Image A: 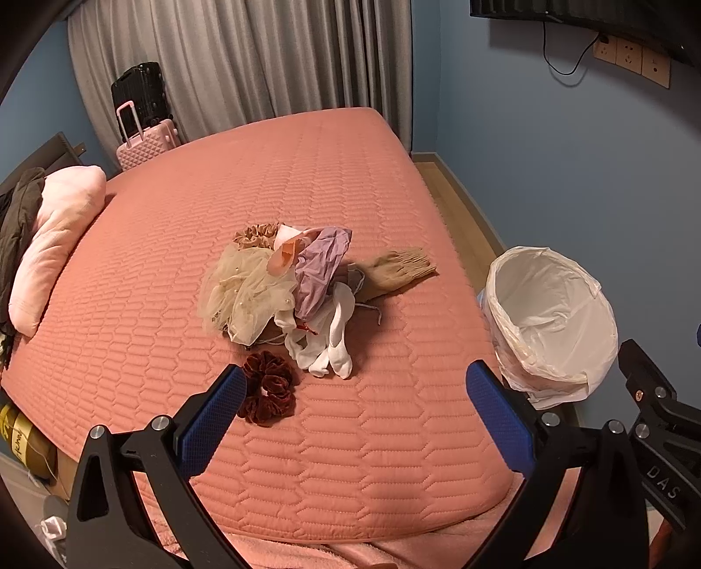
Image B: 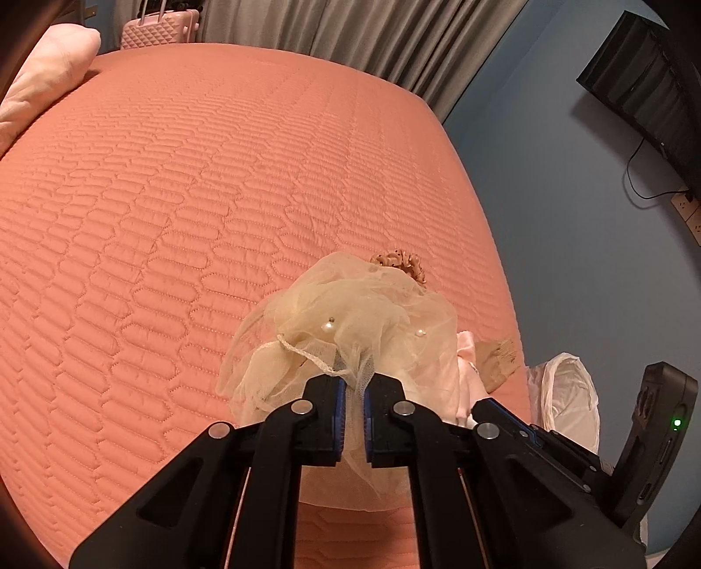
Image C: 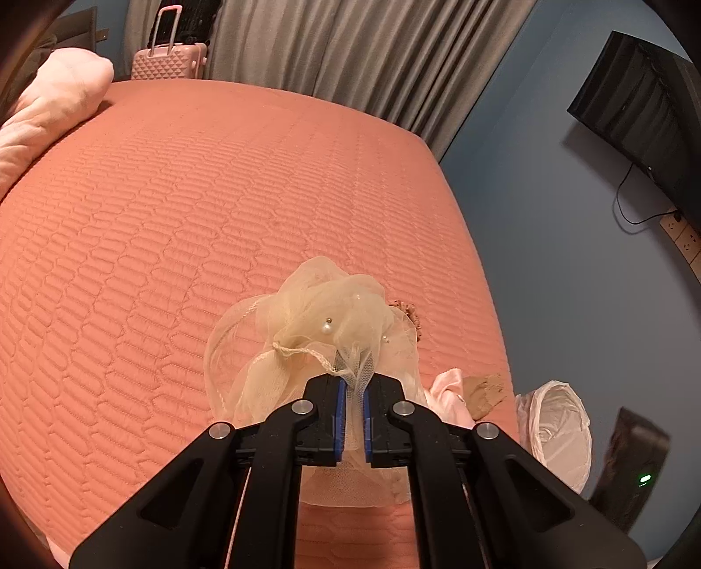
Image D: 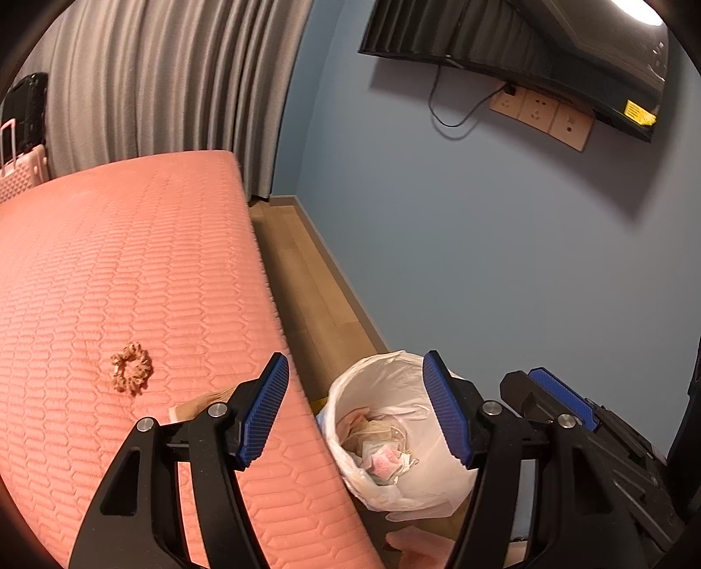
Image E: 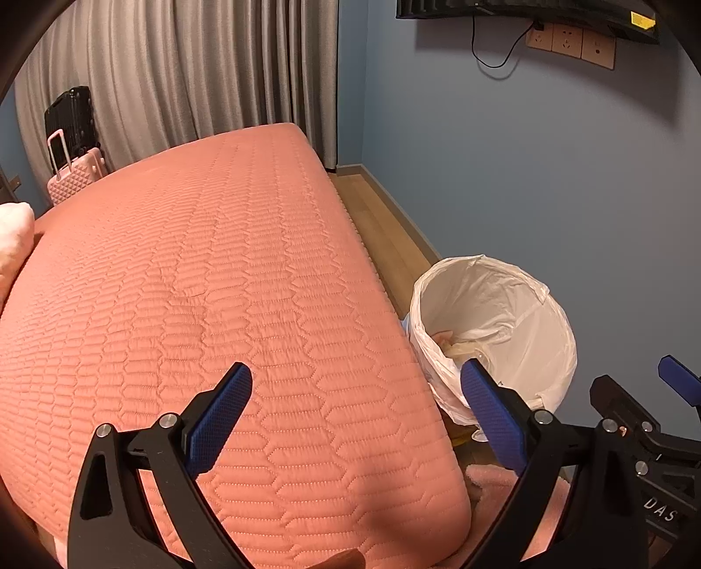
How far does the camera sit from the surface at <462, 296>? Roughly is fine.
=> Approximately 17in.
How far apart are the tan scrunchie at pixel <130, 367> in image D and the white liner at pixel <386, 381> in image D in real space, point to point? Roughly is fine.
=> Approximately 16in.
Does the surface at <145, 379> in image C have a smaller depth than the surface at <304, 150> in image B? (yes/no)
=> Yes.
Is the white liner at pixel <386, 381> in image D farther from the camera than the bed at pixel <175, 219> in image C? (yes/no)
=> Yes.
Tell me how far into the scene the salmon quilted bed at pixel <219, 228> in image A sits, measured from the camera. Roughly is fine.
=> Approximately 19in.
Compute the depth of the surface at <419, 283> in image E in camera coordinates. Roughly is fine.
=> Approximately 14in.
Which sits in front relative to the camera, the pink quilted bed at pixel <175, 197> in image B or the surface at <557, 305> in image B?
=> The pink quilted bed at pixel <175, 197> in image B.
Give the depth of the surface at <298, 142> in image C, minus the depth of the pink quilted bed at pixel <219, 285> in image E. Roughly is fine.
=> 10in.
